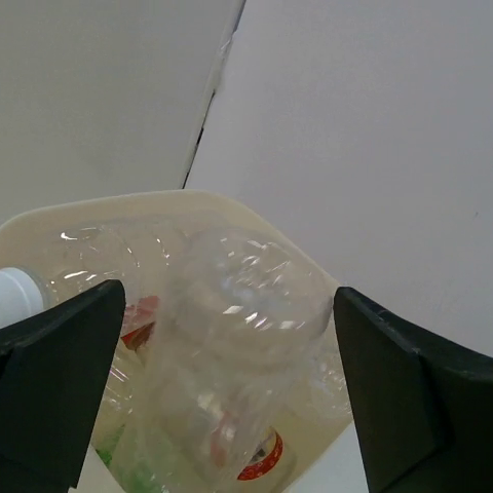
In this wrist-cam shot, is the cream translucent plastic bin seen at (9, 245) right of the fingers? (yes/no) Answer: no
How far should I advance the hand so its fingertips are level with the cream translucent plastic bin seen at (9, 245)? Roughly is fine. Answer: 2 in
